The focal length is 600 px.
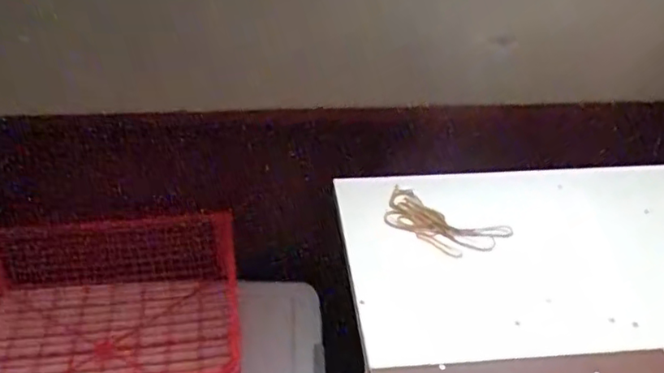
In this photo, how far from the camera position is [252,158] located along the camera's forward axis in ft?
2.513

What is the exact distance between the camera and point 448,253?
2.055 ft

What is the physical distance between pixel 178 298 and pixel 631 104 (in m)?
0.883

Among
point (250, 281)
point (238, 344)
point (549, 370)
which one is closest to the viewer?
point (549, 370)

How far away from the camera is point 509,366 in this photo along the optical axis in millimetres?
505

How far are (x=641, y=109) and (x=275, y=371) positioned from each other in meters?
0.806

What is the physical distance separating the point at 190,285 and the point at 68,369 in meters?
0.243

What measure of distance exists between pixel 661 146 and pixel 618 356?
749 mm

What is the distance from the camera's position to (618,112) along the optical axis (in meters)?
1.070

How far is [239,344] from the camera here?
104.3cm

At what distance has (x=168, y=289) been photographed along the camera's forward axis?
109.7 centimetres

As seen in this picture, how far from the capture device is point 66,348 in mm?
1011

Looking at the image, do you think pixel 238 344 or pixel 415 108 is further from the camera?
pixel 238 344

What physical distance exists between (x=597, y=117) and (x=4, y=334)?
109.6 cm

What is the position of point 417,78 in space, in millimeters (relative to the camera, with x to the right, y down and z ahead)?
(129, -163, 901)

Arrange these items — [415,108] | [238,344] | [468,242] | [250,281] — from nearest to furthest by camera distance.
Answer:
[468,242]
[415,108]
[238,344]
[250,281]

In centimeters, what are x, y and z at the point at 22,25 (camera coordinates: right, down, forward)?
(-28.6, -14.9, 55.3)

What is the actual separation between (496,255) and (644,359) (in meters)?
0.167

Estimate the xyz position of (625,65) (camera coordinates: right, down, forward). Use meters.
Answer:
(0.500, -0.207, 1.018)

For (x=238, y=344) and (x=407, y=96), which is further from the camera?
(x=238, y=344)

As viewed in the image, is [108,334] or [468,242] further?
[108,334]

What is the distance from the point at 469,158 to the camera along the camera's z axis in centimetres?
109.0

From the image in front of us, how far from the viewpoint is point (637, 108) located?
42.11 inches
